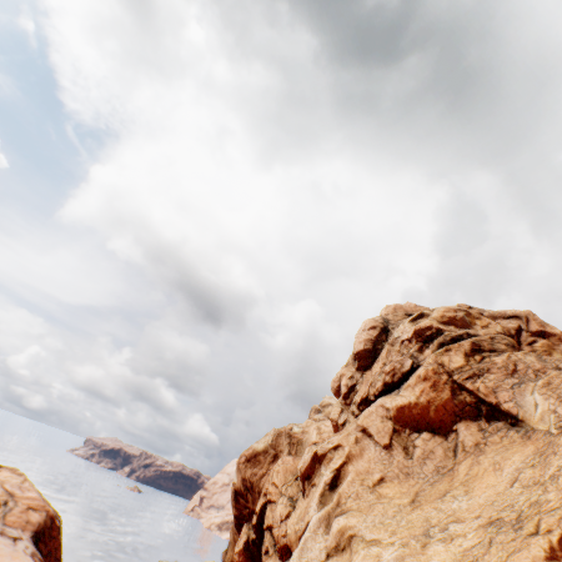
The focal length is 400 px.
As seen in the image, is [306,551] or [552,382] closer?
[306,551]

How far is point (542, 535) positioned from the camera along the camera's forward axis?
13745 millimetres

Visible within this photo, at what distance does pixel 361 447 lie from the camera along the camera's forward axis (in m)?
20.8

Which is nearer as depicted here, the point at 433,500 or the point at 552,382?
the point at 433,500

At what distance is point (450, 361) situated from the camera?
23071 millimetres

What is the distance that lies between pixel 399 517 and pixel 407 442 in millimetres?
4801

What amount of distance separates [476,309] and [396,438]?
56.4 feet

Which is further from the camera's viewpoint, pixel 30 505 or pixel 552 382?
pixel 30 505

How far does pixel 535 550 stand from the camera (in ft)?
43.5

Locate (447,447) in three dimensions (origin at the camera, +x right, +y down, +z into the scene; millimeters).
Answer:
(8733, 8773, 20438)

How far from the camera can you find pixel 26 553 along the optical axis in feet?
68.3

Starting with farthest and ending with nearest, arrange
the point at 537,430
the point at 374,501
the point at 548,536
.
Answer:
the point at 537,430, the point at 374,501, the point at 548,536

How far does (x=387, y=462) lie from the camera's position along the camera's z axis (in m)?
20.0

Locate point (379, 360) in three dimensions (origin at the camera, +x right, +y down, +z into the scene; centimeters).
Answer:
(670, 549, 2677)

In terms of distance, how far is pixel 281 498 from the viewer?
2256cm

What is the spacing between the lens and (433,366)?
2280 cm

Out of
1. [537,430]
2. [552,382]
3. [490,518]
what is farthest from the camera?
[552,382]

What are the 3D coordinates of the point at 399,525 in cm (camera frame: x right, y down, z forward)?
(494, 1021, 1629)

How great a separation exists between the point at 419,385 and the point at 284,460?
1049 centimetres

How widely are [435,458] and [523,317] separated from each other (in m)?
16.4

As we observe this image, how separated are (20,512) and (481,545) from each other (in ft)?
81.1

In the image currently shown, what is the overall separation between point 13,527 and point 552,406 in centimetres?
2980

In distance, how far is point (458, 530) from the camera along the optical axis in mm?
15358
